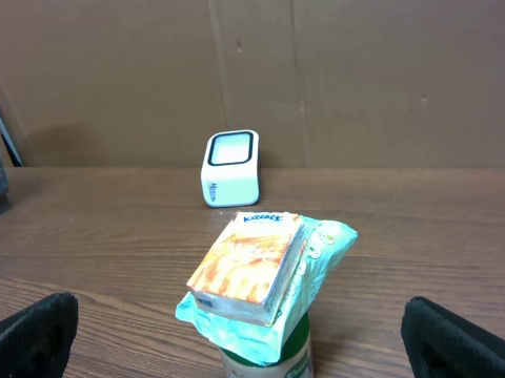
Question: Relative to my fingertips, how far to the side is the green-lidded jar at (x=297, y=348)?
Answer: 3.6 centimeters to the right

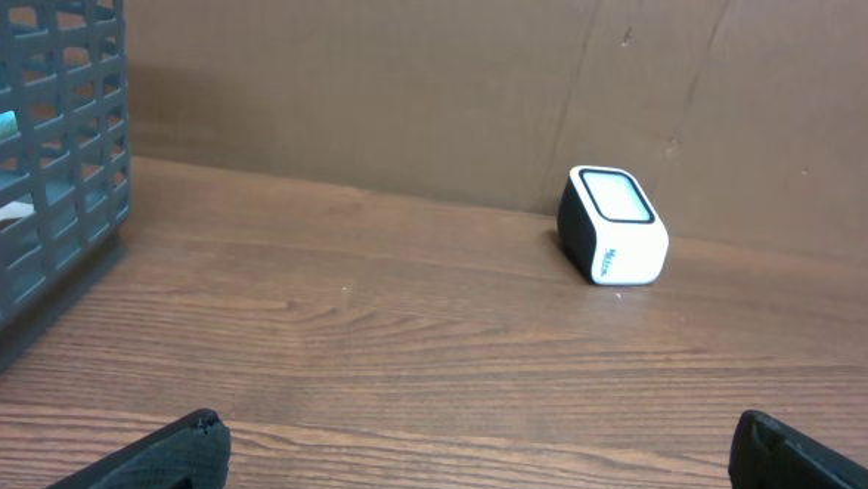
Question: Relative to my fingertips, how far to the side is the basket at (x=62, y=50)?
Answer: 23.0 centimeters to the left

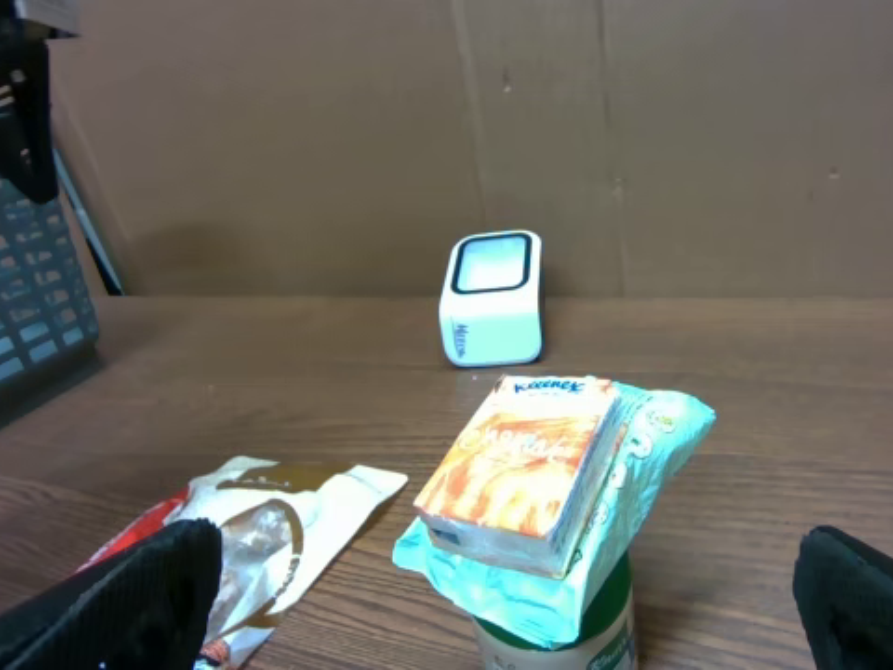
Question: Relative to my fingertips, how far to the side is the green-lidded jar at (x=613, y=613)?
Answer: 3.7 centimeters to the right

